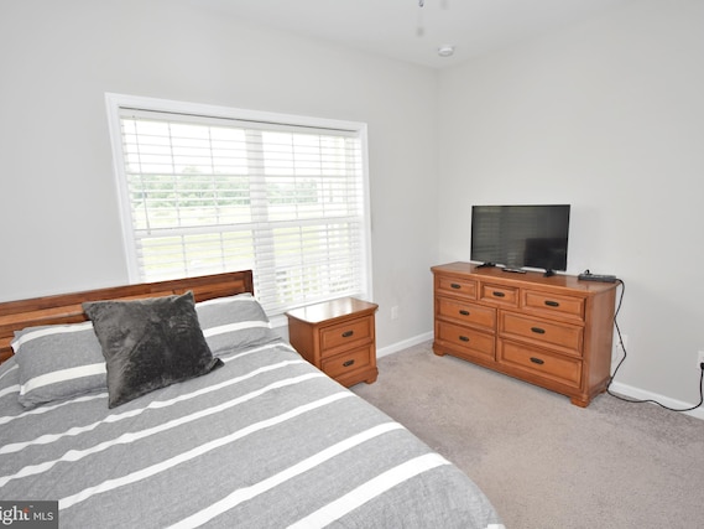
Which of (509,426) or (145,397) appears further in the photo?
(509,426)

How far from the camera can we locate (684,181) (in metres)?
2.32

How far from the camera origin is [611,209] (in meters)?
2.67

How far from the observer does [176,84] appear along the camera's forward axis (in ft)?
7.89

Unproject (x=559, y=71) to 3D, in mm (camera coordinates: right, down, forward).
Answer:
(1596, -1477, 2853)

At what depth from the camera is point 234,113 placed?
2613 mm

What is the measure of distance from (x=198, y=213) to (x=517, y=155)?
2.58 meters

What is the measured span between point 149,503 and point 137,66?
228 cm

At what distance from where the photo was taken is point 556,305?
261 centimetres

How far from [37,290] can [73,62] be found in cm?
124

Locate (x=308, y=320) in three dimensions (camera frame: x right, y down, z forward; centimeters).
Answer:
(-30, 39, 269)

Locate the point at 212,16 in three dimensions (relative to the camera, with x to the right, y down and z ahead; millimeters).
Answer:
(-887, -1580, 2481)

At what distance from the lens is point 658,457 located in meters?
2.02

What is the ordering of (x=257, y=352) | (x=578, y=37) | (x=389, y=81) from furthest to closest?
(x=389, y=81)
(x=578, y=37)
(x=257, y=352)

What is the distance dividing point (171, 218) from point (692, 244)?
332 cm

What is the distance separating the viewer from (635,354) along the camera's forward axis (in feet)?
8.70

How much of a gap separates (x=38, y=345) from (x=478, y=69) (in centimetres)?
369

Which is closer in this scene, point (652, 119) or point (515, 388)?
point (652, 119)

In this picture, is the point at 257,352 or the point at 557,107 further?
the point at 557,107

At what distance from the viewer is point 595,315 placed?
8.14ft

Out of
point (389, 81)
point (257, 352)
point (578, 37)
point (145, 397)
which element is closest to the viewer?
point (145, 397)

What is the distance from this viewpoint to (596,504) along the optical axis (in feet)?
5.76

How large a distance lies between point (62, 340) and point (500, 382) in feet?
9.34
